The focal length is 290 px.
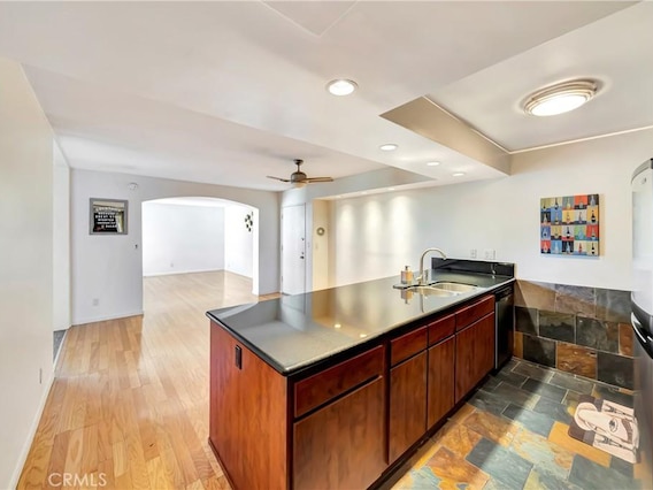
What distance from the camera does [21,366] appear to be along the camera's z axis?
6.07ft

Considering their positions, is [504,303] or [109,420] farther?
[504,303]

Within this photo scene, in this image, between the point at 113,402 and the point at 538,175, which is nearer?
the point at 113,402

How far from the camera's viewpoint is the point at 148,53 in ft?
3.80

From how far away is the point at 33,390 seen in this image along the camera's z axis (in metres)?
2.15

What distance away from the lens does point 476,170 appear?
2.92m

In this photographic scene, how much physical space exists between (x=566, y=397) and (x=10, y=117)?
14.4 ft

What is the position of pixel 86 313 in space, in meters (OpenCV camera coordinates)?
(-3.70, 1.06, 4.64)

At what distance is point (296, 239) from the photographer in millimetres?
6295

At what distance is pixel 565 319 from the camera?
2810mm

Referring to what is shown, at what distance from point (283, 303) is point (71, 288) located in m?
4.26

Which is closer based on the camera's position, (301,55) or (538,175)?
(301,55)

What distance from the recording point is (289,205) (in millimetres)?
6432

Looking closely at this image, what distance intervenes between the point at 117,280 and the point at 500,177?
5.86 metres

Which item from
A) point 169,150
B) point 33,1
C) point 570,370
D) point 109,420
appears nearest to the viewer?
point 33,1

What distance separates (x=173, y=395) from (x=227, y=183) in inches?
159

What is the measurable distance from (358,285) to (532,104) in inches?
78.2

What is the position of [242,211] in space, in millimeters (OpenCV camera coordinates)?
(-2600, -1055, 9094)

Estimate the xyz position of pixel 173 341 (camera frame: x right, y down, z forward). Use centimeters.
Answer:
(-200, 126, 388)

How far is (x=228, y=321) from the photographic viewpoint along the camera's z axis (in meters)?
1.70

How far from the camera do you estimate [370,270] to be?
16.4ft

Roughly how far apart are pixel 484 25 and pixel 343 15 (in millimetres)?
507

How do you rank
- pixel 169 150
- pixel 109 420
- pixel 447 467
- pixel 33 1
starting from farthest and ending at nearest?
pixel 169 150, pixel 109 420, pixel 447 467, pixel 33 1
